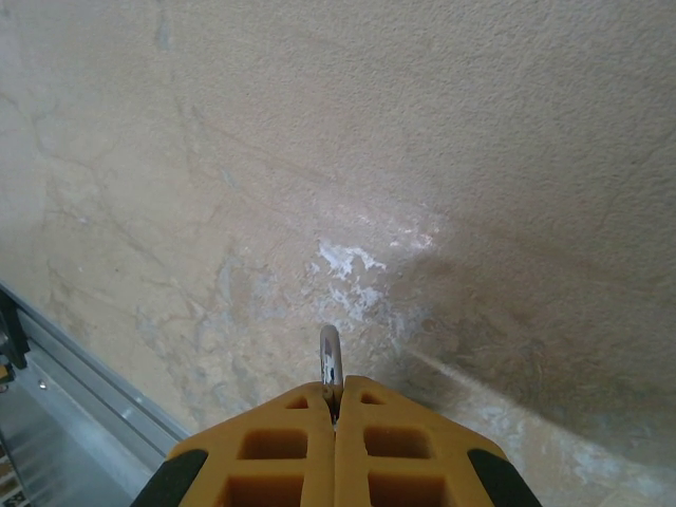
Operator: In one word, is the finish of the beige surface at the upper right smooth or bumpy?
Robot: Bumpy
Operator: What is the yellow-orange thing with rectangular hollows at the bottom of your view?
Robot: It's the pair of fingers of my own gripper.
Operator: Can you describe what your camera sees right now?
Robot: I'm looking at a worn, beige surface with cracks, stains and flaky white patches. My yellow-orange gripper fingers are at the bottom, with a rounded piece of shiny metal at their tips. A grey metal frame or panel cuts across the lower left corner.
Operator: Give an estimate of the distance between the spot at [603, 404] and the point at pixel [330, 363]. Give it in millimetres.
Robot: 56
